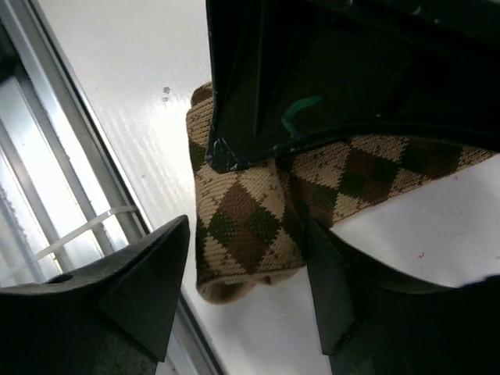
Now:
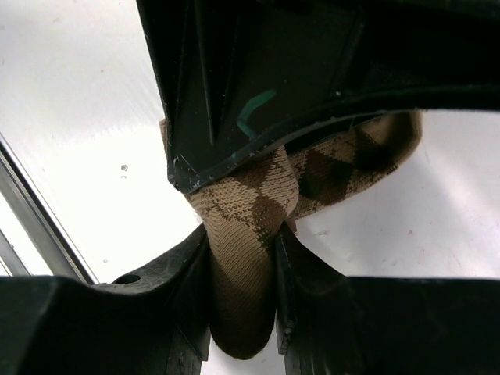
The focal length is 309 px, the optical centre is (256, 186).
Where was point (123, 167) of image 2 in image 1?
[165, 89]
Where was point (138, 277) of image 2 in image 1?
on the gripper
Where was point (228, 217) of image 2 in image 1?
moved
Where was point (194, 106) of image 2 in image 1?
moved
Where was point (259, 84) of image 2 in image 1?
moved
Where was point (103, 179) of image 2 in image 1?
[147, 99]
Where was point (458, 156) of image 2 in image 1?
out of view
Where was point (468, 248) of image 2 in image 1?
out of view
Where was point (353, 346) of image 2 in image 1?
on the gripper
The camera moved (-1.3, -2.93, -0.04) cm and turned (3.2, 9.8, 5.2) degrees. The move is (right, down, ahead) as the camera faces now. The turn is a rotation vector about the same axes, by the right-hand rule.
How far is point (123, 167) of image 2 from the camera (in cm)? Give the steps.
Match in image 1: (165, 89)
Lens distortion: small
Corrected for the turn = (165, 89) rotated by (-3.2, -9.8, -5.2) degrees = (98, 113)
Parallax in y = 113 - 167 = -54 px
Pixels from centre = 113 - 186 = -73 px
Depth = (focal length * move down - pixels from centre * move ahead) / parallax = (309 * (-2.93) - (-73) * (-0.04)) / (-54) = (-905.37 - 2.92) / (-54) = -908.29 / (-54) = 16.8 cm
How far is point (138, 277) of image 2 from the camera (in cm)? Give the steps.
Match in image 1: it moves with the camera, so can't triangulate
Estimated depth ≈ 7.7 cm
